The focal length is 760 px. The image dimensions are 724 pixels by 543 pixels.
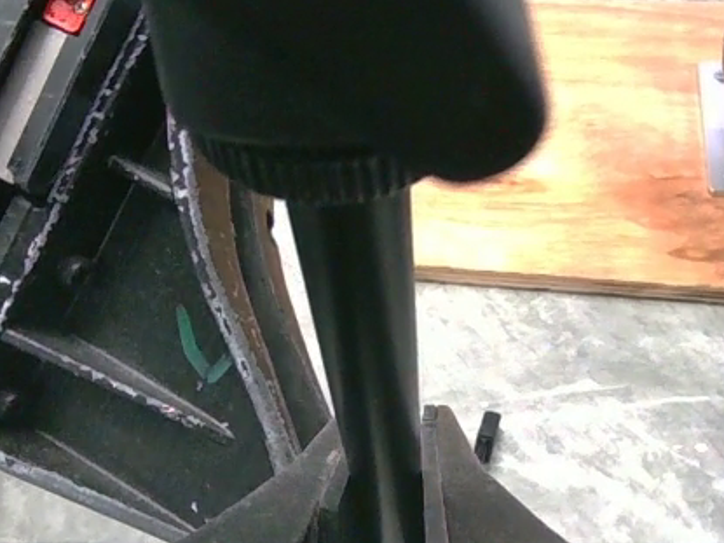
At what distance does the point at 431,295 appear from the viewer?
378 mm

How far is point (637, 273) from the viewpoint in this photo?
0.355 metres

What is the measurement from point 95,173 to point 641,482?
0.836ft

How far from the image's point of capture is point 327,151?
0.177 ft

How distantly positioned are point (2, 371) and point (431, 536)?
0.103 m

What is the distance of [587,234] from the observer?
1.225 feet

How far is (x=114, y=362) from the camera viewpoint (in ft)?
0.497

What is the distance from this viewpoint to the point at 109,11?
0.455ft

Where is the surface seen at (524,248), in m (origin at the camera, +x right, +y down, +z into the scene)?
(0.081, -0.011, 0.373)

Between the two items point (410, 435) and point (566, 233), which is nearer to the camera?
point (410, 435)

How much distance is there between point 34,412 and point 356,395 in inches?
3.98

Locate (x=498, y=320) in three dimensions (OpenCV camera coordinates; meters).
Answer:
(0.067, 0.024, 0.364)

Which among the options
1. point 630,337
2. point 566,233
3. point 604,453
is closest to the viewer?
point 604,453

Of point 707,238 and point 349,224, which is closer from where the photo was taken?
point 349,224

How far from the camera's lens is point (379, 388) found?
0.082 meters

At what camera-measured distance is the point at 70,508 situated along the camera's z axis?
1.107ft

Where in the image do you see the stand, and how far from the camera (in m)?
(370, 364), 0.077 m

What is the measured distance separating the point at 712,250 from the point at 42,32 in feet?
1.031
